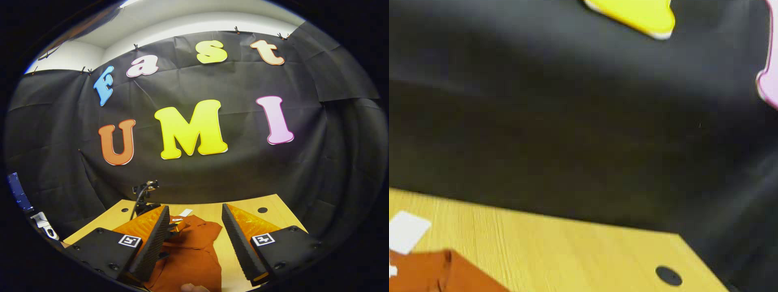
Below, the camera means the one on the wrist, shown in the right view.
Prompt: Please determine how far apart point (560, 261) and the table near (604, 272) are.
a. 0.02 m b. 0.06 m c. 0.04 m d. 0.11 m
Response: b

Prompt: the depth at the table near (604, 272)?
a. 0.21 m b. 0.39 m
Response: b

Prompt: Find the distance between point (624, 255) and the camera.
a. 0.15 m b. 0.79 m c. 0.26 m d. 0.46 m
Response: d

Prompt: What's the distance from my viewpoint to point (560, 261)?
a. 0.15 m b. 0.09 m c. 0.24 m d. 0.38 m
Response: d

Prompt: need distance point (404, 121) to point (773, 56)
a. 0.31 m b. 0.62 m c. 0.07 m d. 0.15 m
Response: b

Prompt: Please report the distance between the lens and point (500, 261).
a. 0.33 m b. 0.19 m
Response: a

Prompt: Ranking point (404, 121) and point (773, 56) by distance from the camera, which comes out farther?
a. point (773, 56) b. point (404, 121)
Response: a

